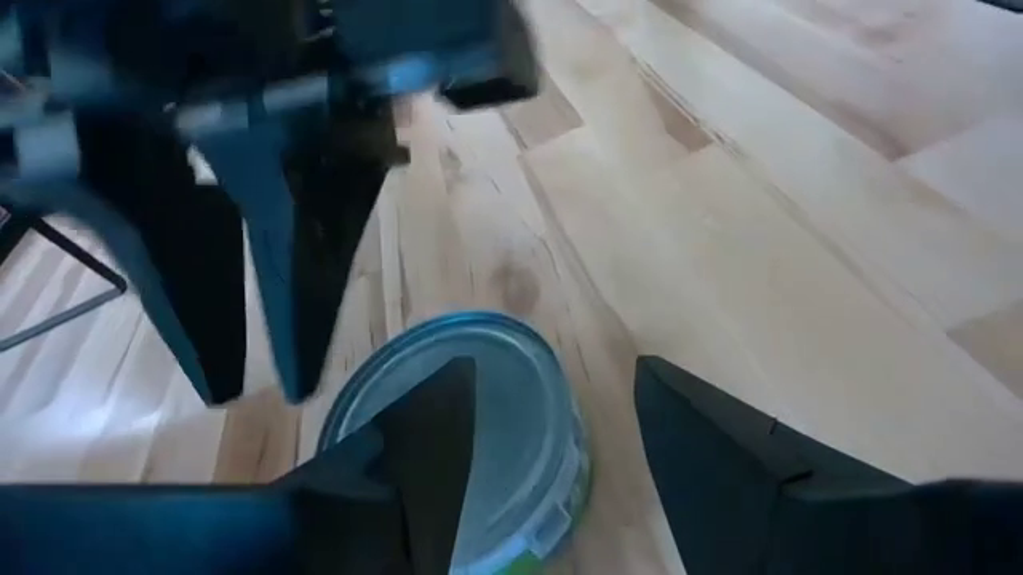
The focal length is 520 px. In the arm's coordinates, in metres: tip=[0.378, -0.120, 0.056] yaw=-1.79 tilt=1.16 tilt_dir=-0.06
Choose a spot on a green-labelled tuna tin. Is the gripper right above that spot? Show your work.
Green-labelled tuna tin: pixel (528, 489)
Spot straight below the gripper: (630, 504)
Offset right in the image ≈ -0.025 m
Offset up in the image ≈ 0.000 m
Image right, in the arm's axes = (cos(yaw), sin(yaw)) = (cos(-1.79), sin(-1.79)) = (-0.217, -0.976)
Image up, in the arm's axes = (-sin(yaw), cos(yaw)) = (0.976, -0.217)
Move = offset right × image right + offset up × image up = -0.025 × (-0.217, -0.976) + 0.000 × (0.976, -0.217) = (0.005, 0.024) m
Goal = tip + move = (0.378, -0.120) + (0.005, 0.024) = (0.383, -0.096) m
Distance to move = √(0.005² + 0.024²) = 0.025 m
Lined up (within 0.02 m)? 0.025 ≥ 0.02, so no
